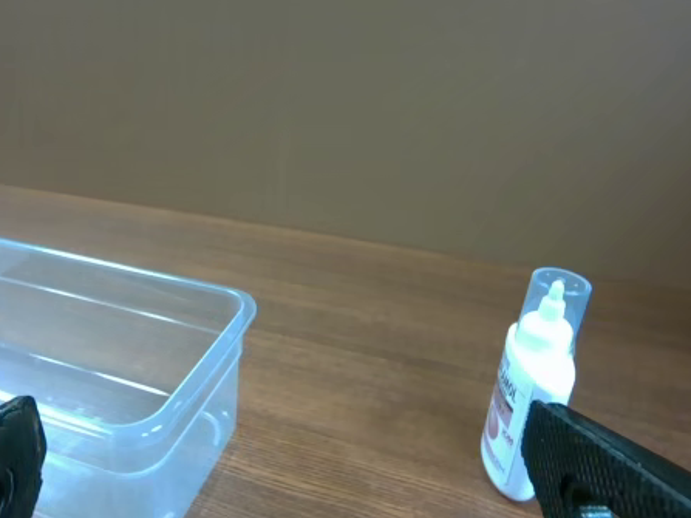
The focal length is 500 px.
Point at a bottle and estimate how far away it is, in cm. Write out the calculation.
Location: (537, 373)
Opposite edges: (498, 374), (570, 392)
Span in the image = √((570 − 498)² + (392 − 374)²) = 74 px
Real span ≈ 4.0 cm
Distance from the camera = focal length × real span ÷ span in the image = 500 × 4.0 ÷ 74 = 27.0 cm
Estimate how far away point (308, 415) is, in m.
0.36
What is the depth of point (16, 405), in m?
0.09
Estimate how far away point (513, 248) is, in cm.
59.5
